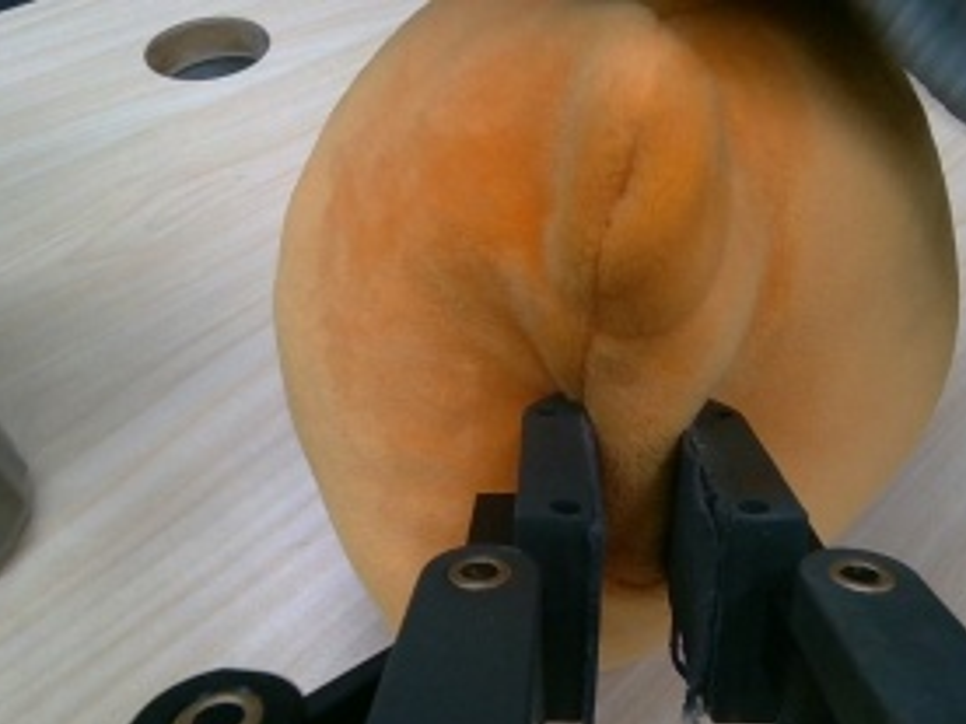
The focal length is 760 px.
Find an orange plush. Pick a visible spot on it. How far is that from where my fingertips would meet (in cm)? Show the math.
Where the fingertips would meet: pixel (632, 463), depth ~ 11.2 cm
Orange plush: pixel (617, 218), depth ~ 8.0 cm
Forward = object depth - fingertip depth = 8.0 - 11.2 = -3.2 cm
Right of the fingertips ~ -0.5 cm
Down from the fingertips ~ -2.8 cm
Total distance = sqrt(forward**2 + right**2 + down**2) = sqrt((-3.2)**2 + (-0.5)**2 + (-2.8)**2) = 4.3 cm
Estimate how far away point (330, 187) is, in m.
0.098
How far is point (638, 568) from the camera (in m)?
0.098
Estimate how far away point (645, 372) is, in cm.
8.7
